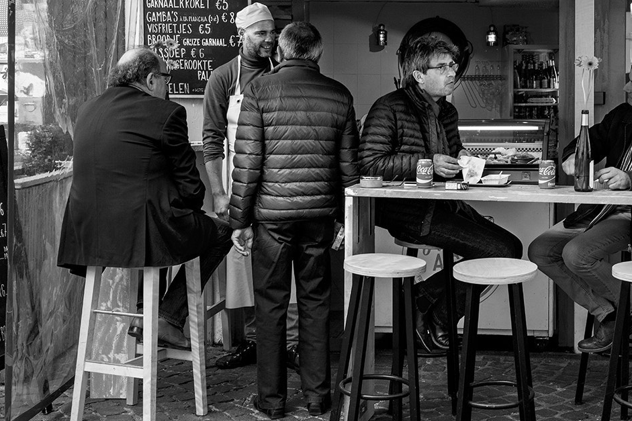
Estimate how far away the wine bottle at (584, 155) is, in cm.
431.6
